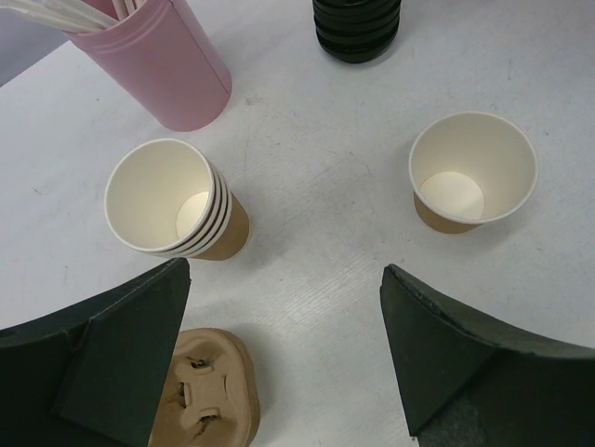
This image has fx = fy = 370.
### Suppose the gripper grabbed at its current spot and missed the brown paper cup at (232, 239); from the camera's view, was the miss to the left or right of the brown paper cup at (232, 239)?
right

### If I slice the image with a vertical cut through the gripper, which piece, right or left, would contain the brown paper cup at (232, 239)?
left

